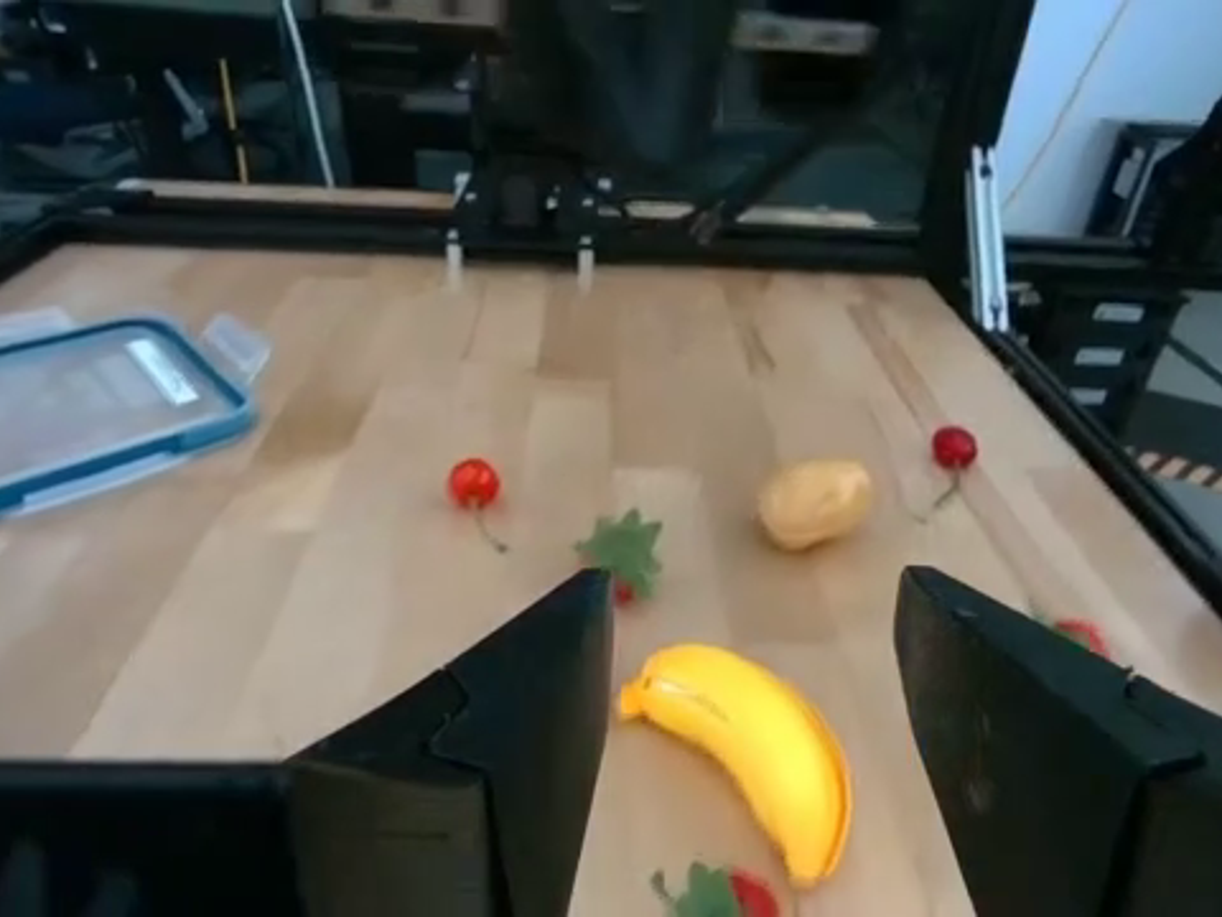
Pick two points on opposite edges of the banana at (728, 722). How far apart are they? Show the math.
Physical span ≈ 8.9 cm
Edge pixels: (654, 653), (847, 835)
Span in pixels = √((847 - 654)² + (835 - 653)²) = 265 px
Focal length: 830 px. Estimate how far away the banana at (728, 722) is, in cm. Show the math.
Distance = focal length × physical span / span in pixels = 830 × 8.9 / 265 = 27.9 cm
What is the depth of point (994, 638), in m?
0.082
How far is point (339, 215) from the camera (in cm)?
71.4
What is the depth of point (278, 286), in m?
0.616
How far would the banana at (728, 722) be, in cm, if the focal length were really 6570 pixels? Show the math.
Distance = focal length × physical span / span in pixels = 6570 × 8.9 / 265 = 220.7 cm
